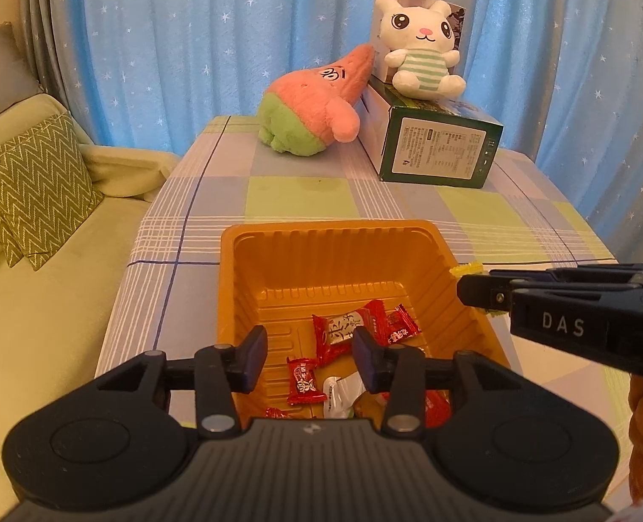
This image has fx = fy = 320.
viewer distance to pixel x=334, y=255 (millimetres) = 307
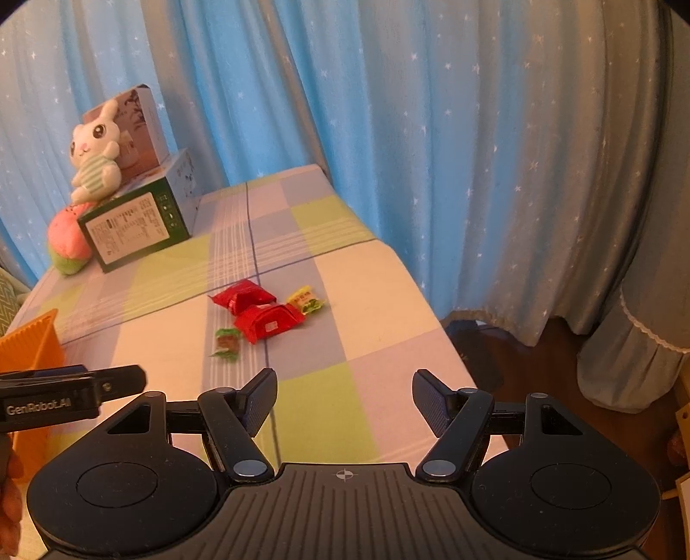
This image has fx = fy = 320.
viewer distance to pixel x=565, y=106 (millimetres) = 578
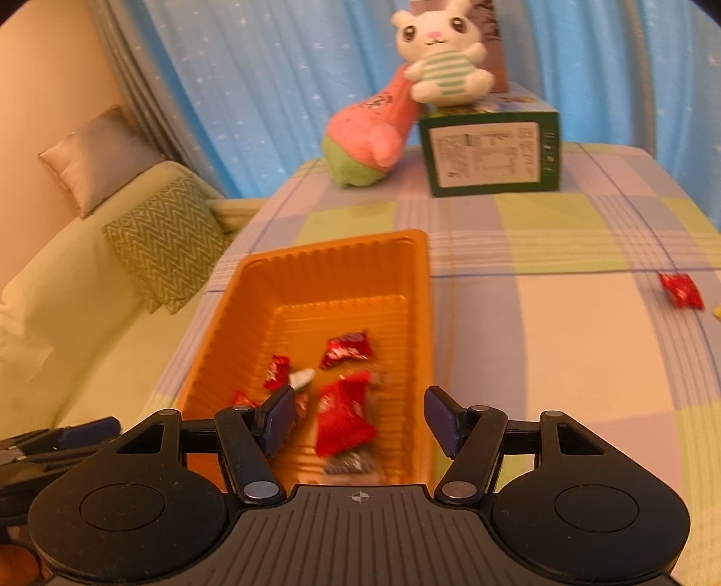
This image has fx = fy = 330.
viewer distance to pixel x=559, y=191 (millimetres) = 417
